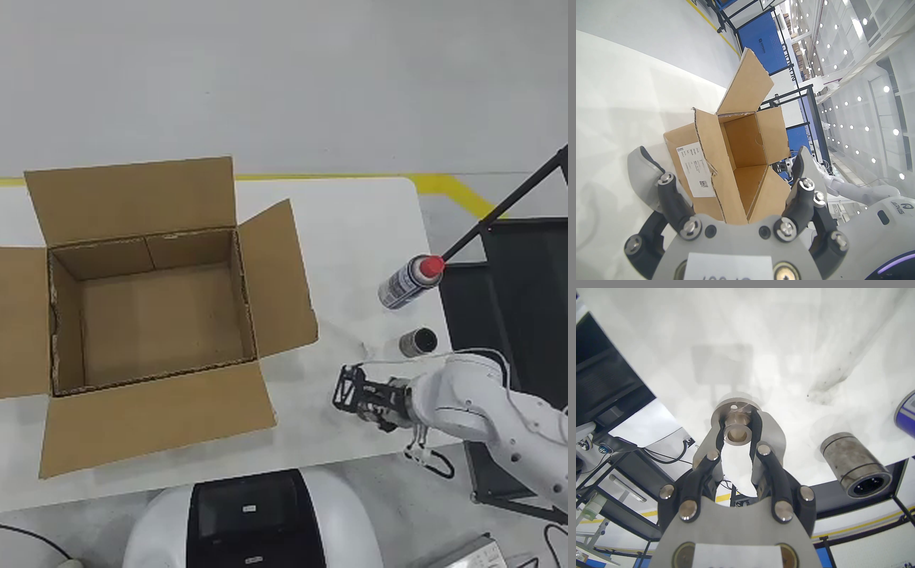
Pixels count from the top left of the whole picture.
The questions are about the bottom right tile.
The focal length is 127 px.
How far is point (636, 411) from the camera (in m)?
0.452
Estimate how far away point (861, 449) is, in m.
0.145
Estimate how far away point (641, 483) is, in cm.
115.8
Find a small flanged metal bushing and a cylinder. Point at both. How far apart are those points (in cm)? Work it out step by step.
Small flanged metal bushing: at (736, 426), depth ≈ 12.2 cm
Cylinder: at (856, 462), depth ≈ 13.4 cm
Difference in the image plane ≈ 14.3 cm
Depth difference = 13.4 - 12.2 = 1.2 cm
Total distance = sqrt(difference in the image plane^2 + depth difference^2) = sqrt(14.3^2 + 1.2^2) = 14.4 cm
